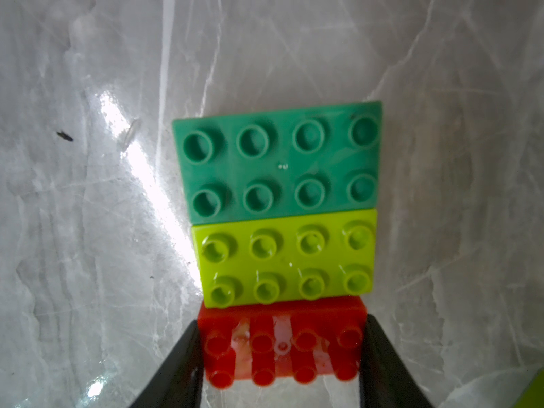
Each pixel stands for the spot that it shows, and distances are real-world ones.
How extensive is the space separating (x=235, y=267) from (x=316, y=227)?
0.030 meters

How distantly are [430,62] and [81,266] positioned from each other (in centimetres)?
19.5

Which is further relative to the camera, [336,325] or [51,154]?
[51,154]

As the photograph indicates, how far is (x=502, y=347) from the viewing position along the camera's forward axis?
0.154 metres

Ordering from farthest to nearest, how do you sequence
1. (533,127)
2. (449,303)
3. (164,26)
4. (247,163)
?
(449,303)
(533,127)
(164,26)
(247,163)

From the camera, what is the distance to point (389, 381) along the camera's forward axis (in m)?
0.061

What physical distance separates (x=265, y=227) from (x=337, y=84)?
7.0cm

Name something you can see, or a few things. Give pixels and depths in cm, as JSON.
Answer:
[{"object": "red brick", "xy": [282, 353], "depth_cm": 8.6}, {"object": "lime brick", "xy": [287, 255], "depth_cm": 7.8}, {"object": "dark green brick", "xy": [277, 160], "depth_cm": 6.9}]

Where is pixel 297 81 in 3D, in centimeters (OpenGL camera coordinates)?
(1.1, 5.0, -10.1)

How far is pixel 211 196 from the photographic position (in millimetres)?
72

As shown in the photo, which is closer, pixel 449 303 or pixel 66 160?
pixel 66 160

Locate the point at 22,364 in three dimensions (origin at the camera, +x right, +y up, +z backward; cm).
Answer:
(-15.4, -9.2, -13.7)

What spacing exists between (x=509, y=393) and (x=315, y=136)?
232 mm

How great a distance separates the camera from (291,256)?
0.255ft

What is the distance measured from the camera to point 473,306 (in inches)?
5.61

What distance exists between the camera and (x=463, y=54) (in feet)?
0.334

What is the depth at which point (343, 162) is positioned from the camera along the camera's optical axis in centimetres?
7.0

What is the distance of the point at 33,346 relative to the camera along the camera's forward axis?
13.3 cm
